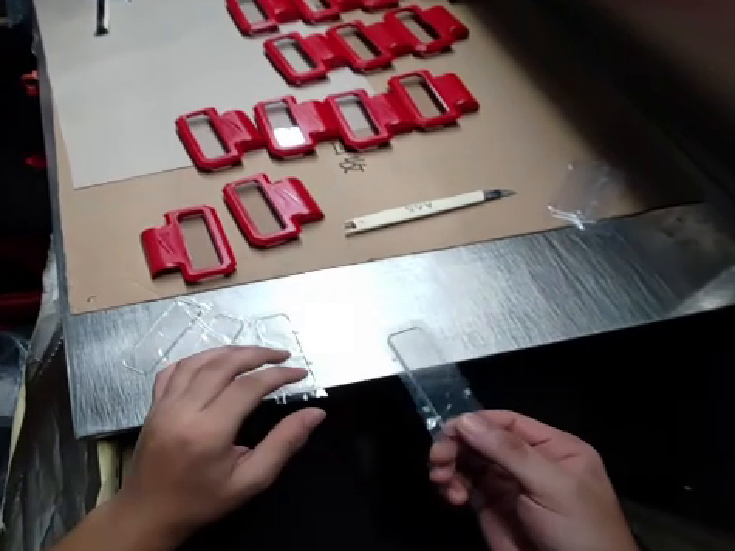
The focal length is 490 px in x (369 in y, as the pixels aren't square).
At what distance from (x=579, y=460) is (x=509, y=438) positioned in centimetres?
5.0

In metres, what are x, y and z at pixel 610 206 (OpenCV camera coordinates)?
(0.198, -0.074, 0.450)

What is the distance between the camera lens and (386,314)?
0.385 m

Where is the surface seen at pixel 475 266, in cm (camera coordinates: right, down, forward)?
(8.5, -0.8, 41.7)

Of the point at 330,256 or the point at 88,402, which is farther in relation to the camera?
the point at 330,256

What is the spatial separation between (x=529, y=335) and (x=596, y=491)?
0.519 feet

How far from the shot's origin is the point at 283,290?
39.2cm

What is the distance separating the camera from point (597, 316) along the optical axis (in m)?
0.396

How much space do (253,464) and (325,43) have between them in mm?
548

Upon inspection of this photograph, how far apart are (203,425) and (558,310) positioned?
287 mm

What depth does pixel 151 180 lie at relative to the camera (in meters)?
0.447

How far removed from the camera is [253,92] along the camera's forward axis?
0.515m

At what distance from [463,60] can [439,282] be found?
342mm

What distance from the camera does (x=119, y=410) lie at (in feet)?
1.071

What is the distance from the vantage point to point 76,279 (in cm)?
38.4

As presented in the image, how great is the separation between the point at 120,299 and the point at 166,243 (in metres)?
0.073

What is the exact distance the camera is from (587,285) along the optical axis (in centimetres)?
41.1

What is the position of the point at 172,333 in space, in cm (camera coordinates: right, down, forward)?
(-15.3, 6.0, 36.2)

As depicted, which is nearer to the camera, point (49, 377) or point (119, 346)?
point (119, 346)

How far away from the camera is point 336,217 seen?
0.433 metres
